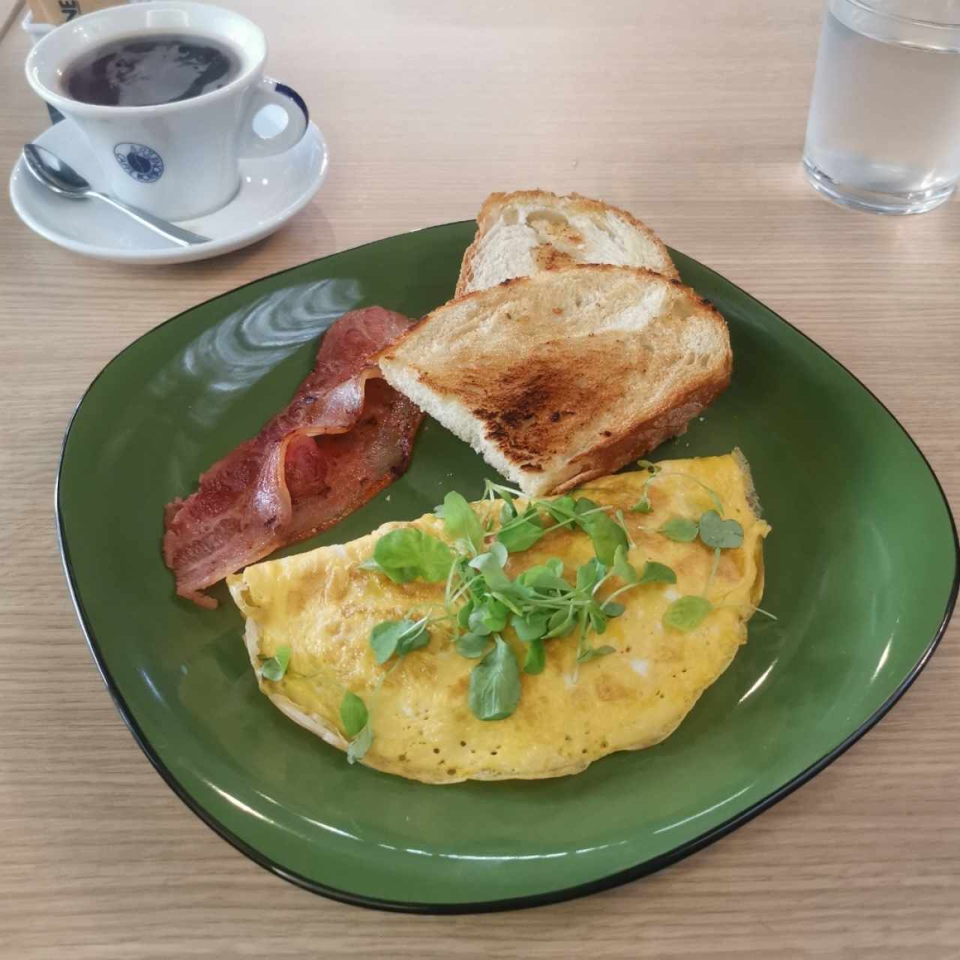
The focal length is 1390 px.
Q: Tell me the distance from the viewpoint to the omelette at (569, 673).
A: 467 mm from the camera.
Q: I want the one farther from the camera, the metal spoon or the toasted bread slice at (565, 369).
A: The metal spoon is the farther one.
Q: how long is the white saucer actually, not in the image
A: About 139 mm, I think.
Q: How big is the toasted bread slice at (565, 369) along its longest side?
A: around 134 mm
Q: Would you mind estimating how wide the omelette at (569, 673) is?
A: I'd estimate 96 mm.
